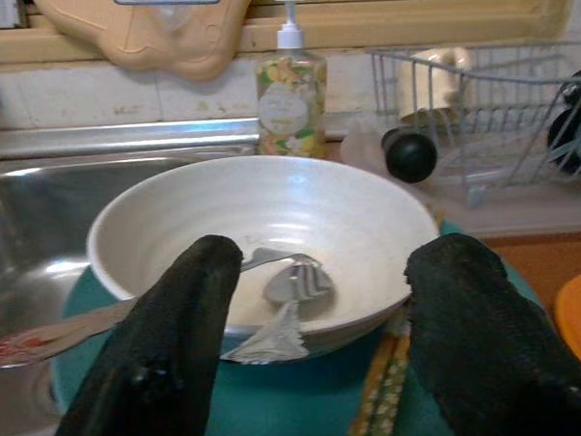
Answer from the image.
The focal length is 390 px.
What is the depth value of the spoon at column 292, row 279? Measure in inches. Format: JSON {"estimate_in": 8.5}
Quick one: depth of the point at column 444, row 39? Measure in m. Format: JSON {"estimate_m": 0.532}
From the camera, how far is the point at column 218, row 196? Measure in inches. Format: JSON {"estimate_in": 9.6}
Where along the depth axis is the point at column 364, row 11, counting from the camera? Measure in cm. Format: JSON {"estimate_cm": 53.5}
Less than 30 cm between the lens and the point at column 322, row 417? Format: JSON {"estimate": true}
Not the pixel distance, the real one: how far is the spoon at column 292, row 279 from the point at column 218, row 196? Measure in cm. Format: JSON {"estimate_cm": 7.2}
